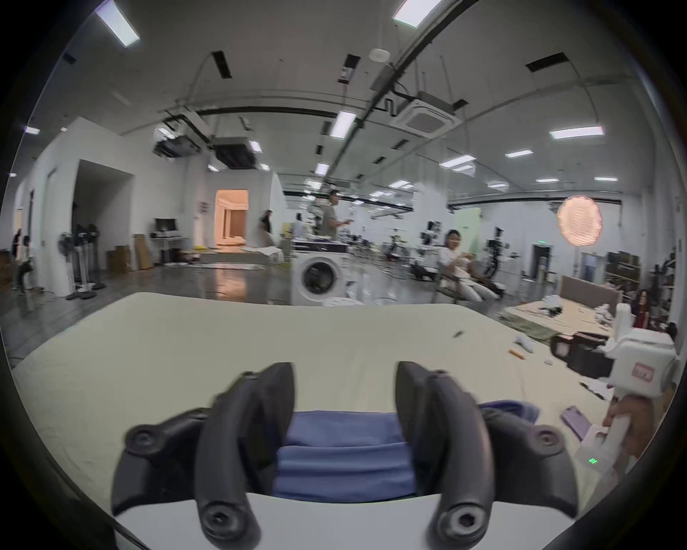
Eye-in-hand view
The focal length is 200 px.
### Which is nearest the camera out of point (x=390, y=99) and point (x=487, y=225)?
Point (x=390, y=99)

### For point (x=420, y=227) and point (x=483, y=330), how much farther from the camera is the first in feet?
Approximately 20.3 feet

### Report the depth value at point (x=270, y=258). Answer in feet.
Approximately 6.2 feet

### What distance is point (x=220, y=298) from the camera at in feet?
Approximately 8.5 feet

